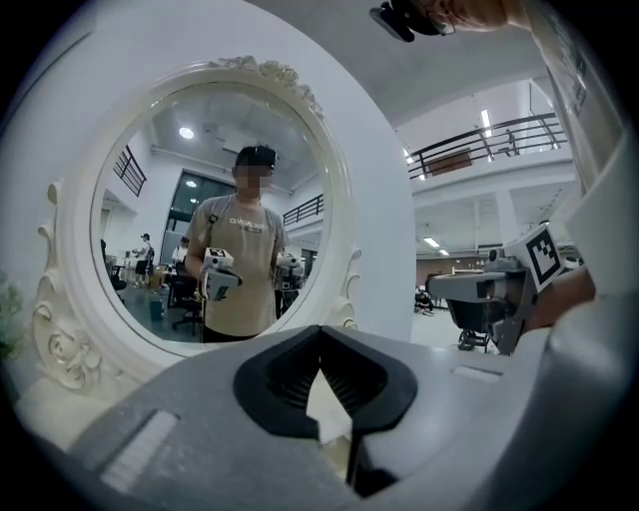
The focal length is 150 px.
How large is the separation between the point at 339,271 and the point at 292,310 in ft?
0.430

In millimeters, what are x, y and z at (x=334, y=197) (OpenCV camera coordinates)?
(38, -140, 361)

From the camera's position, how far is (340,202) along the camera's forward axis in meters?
0.358

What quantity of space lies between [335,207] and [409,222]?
0.620 metres

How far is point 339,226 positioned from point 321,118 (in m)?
0.299

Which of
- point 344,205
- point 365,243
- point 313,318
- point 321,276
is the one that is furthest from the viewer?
point 365,243

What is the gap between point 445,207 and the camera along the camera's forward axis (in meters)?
2.336

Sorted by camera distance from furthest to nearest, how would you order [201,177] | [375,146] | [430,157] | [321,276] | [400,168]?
[201,177] → [430,157] → [400,168] → [375,146] → [321,276]

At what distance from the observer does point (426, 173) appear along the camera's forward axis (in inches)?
95.66

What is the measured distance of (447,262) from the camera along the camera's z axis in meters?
4.924

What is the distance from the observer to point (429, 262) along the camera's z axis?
5271 mm

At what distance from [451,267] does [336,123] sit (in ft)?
22.324

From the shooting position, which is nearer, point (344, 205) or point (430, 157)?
point (344, 205)

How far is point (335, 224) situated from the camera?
0.351m

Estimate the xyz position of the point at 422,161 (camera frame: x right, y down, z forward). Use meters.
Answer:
(2.129, -1.909, 2.466)

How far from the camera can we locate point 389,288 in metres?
0.554

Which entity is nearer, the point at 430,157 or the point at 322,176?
the point at 322,176

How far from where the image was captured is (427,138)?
3.078 m

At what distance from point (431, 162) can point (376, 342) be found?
150.01 inches

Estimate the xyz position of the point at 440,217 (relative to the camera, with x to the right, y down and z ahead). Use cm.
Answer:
(278.9, -83.9, 287.6)

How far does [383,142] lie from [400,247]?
1.809ft

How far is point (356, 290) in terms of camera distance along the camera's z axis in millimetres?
418
